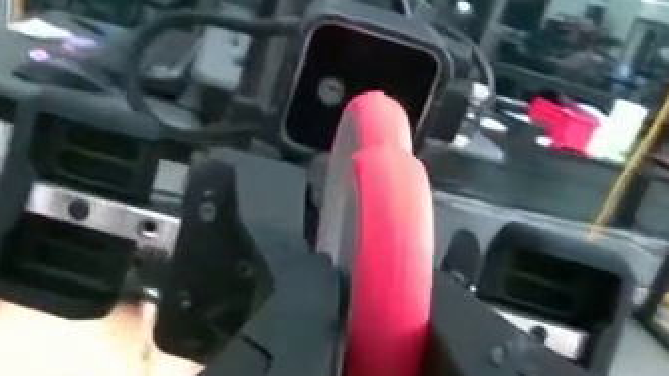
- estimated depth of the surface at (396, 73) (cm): 22.6
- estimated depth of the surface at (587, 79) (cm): 396.8
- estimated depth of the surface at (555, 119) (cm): 249.9
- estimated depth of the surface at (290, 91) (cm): 21.9
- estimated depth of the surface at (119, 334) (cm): 52.6
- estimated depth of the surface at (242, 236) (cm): 17.1
